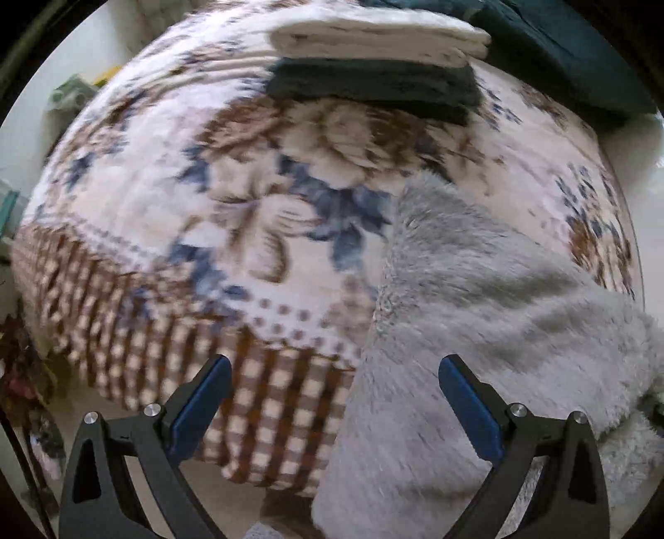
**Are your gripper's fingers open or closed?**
Open

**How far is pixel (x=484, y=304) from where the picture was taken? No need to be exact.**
Around 9 in.

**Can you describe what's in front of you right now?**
You are looking down at a surface covered with a floral cloth that has a brown and white checked border. A fluffy grey piece of fabric lies on the right, and a white cloth and a dark one are stacked toward the back. Your two gripper fingers, with blue pads, are visible at the bottom.

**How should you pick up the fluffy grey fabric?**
Pinch a fold and lift gently

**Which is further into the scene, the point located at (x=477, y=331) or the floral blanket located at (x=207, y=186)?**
It would be the floral blanket.

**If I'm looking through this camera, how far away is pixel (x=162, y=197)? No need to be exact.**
Roughly 11 in.

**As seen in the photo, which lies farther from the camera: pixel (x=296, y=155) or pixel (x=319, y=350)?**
That's pixel (x=296, y=155).

